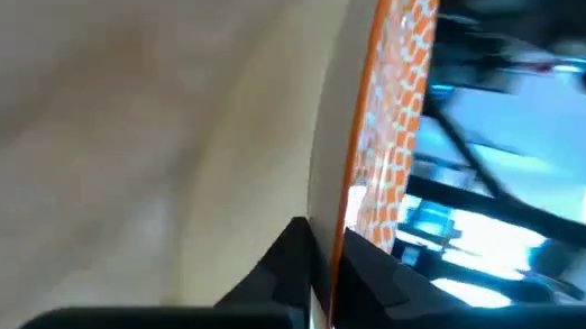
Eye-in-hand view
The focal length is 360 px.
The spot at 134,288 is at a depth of 19.4cm.
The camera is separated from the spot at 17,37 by 11.6cm.
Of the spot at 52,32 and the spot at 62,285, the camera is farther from the spot at 62,285.
